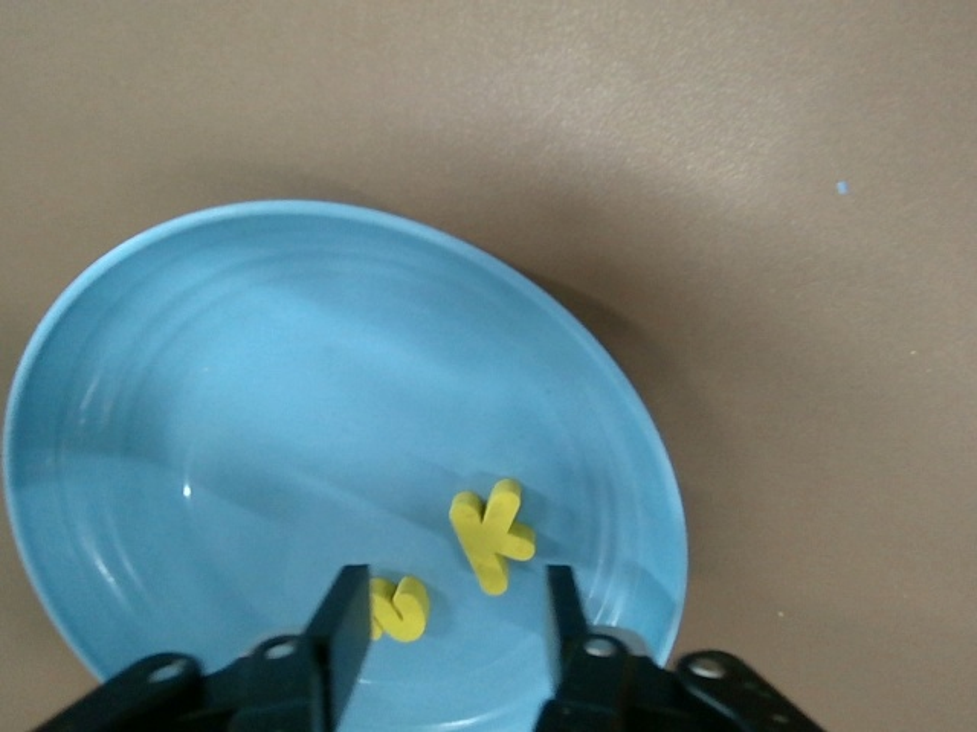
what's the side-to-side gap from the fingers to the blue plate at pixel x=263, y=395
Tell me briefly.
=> 58 millimeters to the left to line up with the blue plate at pixel x=263, y=395.
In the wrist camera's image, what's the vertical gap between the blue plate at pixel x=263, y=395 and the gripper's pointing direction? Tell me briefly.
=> Shift 54 millimeters up to line up.
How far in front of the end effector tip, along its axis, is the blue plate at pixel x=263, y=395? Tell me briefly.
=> That'd be 16 millimeters.
